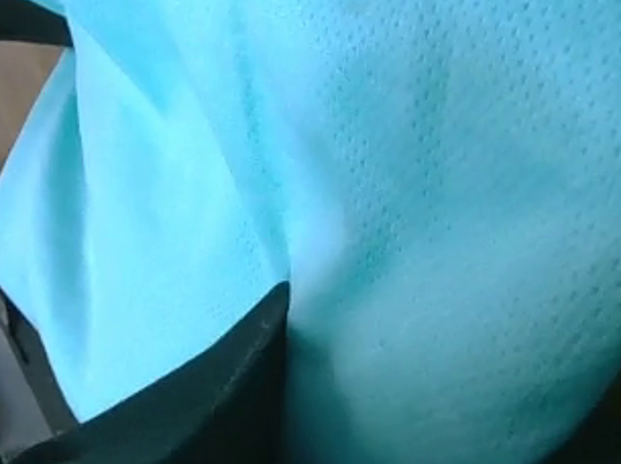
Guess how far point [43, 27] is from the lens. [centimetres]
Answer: Roughly 23.8 centimetres.
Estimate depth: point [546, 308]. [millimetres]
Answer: The depth is 77 millimetres.
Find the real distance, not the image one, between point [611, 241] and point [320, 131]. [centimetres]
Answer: It comes to 4.4 centimetres.
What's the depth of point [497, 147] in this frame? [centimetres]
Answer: 8.4 centimetres or so.
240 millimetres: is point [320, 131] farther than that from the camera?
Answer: no
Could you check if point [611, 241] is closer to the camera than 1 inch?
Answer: no
